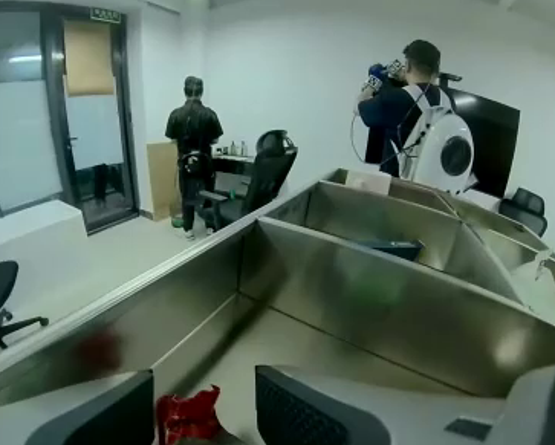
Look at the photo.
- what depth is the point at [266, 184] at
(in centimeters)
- Around 178.2 centimeters
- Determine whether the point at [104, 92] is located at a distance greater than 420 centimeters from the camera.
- No
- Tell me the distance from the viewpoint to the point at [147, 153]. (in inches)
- Around 99.8 inches
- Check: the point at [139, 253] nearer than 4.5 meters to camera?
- Yes
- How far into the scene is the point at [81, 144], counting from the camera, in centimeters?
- Around 197.2 centimeters
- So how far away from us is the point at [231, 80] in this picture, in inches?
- Around 115.7 inches
